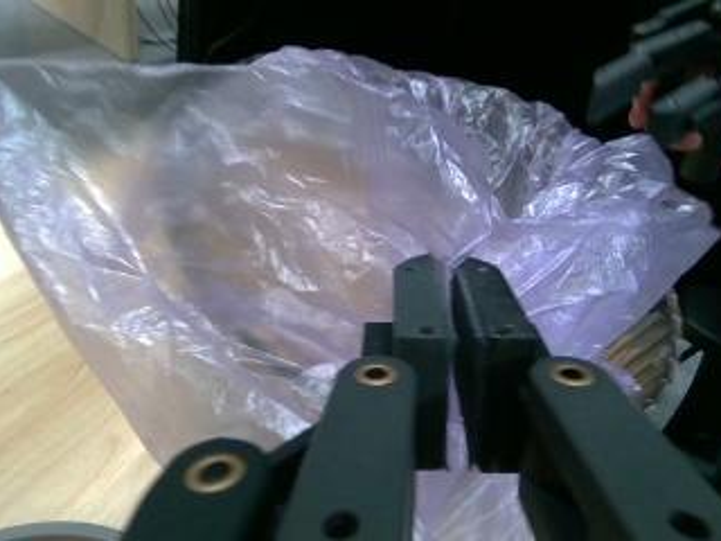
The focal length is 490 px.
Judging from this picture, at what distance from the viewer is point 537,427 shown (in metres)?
0.067

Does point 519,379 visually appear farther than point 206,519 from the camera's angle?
Yes

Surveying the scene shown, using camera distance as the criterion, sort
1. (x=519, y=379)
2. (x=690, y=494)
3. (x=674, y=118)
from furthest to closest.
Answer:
(x=674, y=118), (x=519, y=379), (x=690, y=494)

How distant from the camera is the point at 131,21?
1.843m

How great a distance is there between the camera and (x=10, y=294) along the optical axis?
1.313 feet

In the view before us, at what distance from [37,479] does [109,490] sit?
0.138 feet

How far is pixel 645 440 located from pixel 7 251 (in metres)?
0.492

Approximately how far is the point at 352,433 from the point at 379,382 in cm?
1.3

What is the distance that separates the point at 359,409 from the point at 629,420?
35mm

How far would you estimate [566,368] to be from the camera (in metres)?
0.071

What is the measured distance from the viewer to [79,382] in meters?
0.366

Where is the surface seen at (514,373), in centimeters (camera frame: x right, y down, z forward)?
(2.5, 1.7, 7.7)

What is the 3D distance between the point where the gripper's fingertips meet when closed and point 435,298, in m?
0.021

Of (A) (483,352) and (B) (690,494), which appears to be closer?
(B) (690,494)

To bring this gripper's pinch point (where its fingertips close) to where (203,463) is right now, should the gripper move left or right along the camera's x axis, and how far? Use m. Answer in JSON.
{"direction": "left", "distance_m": 0.037}

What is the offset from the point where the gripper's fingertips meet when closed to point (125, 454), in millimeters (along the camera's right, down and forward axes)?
(-176, 116, 228)

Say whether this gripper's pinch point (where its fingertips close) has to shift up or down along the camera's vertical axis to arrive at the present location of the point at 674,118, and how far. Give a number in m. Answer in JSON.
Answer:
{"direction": "up", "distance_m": 0.078}

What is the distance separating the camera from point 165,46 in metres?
2.007

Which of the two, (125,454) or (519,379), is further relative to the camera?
(125,454)

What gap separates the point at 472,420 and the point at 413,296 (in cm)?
2.5

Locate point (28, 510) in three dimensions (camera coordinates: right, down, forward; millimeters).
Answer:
(-197, 143, 306)

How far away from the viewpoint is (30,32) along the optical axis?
1855mm

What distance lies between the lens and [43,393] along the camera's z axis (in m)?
0.354

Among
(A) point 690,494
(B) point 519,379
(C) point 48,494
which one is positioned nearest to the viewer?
(A) point 690,494

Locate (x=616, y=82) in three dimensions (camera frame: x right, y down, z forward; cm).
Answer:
(13.4, -9.9, 24.5)

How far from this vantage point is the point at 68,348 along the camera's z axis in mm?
381
